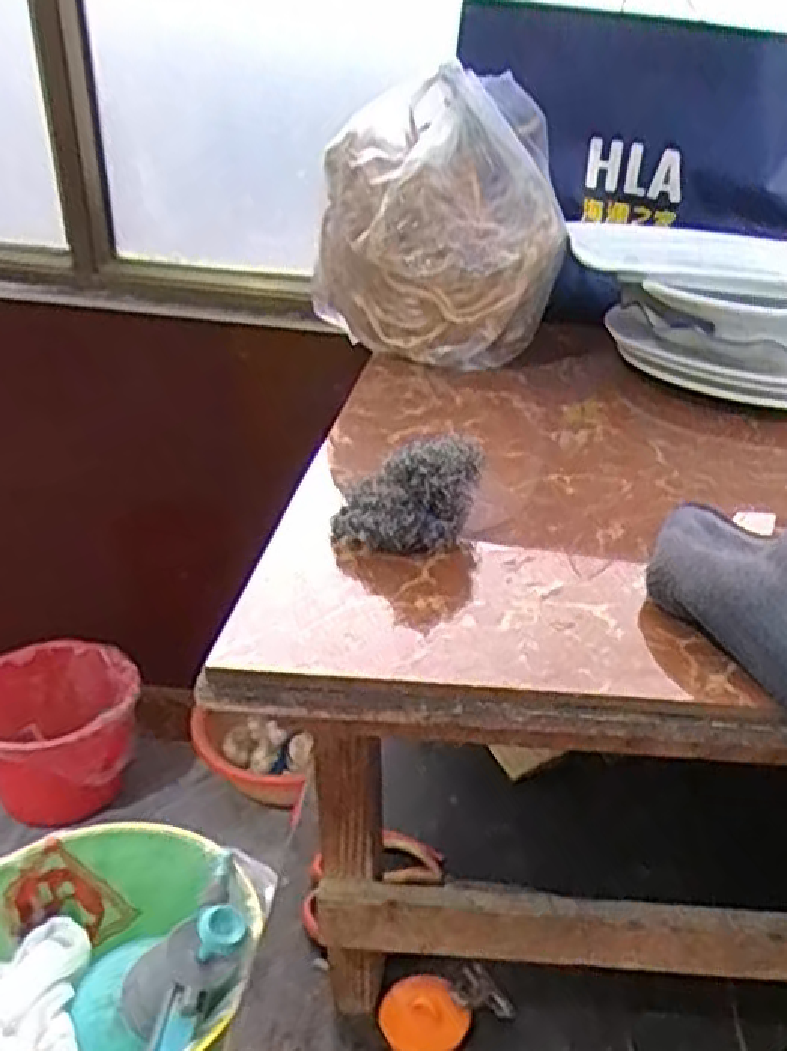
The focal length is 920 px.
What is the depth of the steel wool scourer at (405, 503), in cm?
50.8
